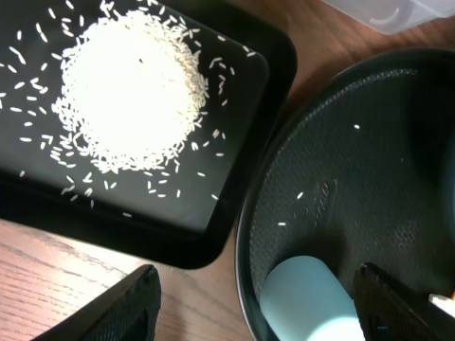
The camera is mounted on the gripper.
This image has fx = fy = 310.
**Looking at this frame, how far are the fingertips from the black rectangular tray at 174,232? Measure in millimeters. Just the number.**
176

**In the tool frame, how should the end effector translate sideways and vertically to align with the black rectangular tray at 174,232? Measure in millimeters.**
left 69 and down 87

